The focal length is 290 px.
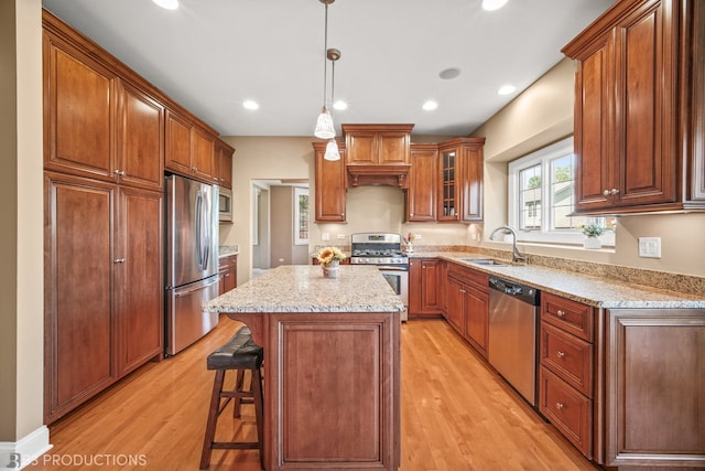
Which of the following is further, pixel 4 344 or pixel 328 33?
pixel 328 33

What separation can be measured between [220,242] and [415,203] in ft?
9.88

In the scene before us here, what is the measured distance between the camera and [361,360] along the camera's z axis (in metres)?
1.40

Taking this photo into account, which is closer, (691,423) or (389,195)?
(691,423)

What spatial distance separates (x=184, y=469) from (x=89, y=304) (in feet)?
4.16

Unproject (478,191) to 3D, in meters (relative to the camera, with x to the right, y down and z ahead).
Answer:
(1.76, -0.61, 4.07)

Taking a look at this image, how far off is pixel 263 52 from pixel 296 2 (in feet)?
2.07

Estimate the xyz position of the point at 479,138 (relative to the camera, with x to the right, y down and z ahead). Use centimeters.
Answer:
(173, -132, 399)

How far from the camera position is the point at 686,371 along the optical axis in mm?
1410

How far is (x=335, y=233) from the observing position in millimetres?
4574

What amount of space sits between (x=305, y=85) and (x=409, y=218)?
228cm

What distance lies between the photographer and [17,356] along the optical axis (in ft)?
4.84

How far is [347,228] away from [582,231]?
9.57 ft

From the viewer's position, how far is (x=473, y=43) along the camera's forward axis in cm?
226

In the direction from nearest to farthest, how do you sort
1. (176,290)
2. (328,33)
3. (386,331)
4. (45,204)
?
(386,331) < (45,204) < (328,33) < (176,290)

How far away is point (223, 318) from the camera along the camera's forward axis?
4.12 m

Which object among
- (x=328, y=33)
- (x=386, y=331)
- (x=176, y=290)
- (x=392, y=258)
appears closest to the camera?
(x=386, y=331)

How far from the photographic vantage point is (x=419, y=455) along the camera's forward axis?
161cm

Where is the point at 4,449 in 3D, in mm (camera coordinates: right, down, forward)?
(-1780, 1094, 1498)

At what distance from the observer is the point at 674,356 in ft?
4.65

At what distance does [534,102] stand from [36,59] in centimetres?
371

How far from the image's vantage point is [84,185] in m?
1.94

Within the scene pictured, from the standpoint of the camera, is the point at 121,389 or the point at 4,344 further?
the point at 121,389
